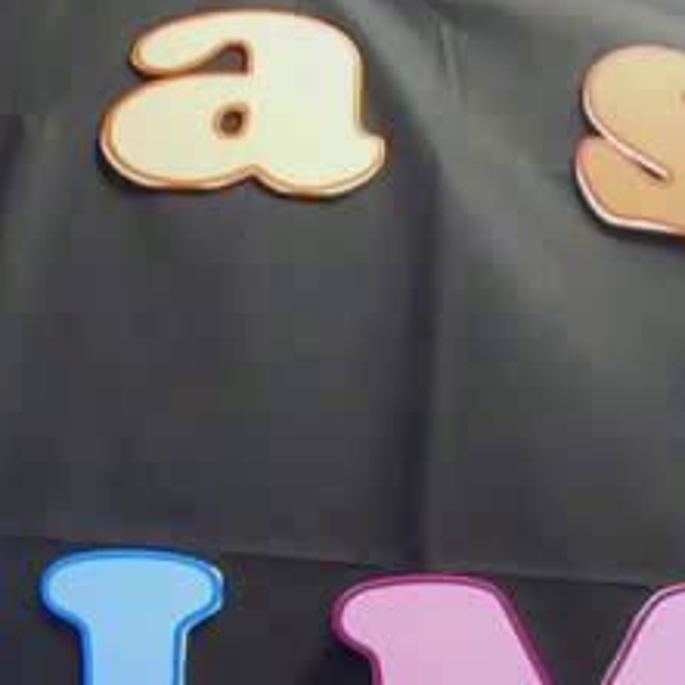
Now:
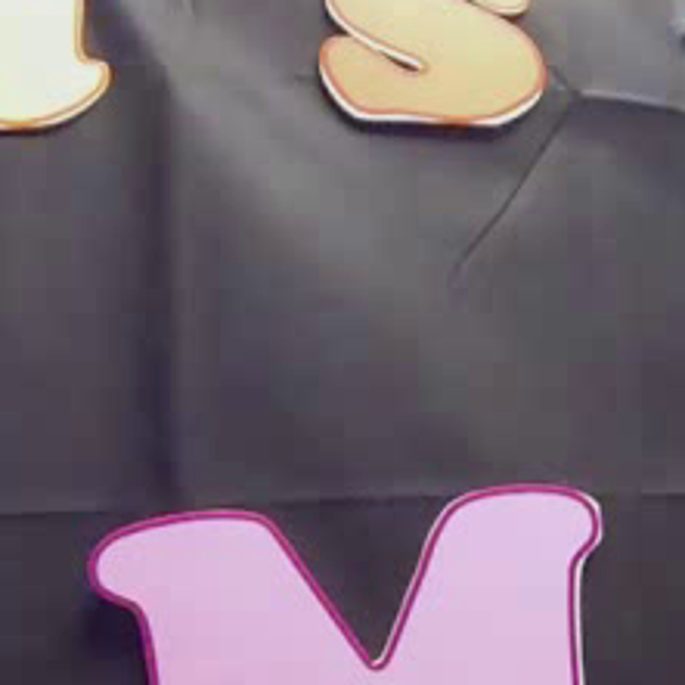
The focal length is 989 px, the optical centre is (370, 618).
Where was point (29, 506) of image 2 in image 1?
[286, 551]
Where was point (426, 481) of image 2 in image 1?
[639, 571]
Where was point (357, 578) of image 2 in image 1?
[569, 650]
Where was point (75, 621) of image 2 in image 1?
[315, 660]
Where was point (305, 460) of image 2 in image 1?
[535, 539]
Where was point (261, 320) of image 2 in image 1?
[514, 405]
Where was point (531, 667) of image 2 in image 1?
out of view
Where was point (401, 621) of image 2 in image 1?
out of view
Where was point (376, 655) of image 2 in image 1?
out of view
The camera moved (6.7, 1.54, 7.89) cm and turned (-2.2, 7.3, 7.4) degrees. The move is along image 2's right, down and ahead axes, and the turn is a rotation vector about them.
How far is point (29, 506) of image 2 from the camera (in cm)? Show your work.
In image 1: (286, 551)
Lens distortion: too large to triangulate
Depth by eye ≈ 63.2 cm
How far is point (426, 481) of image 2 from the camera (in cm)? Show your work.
In image 1: (639, 571)
Lens distortion: too large to triangulate
Depth by eye ≈ 69.9 cm
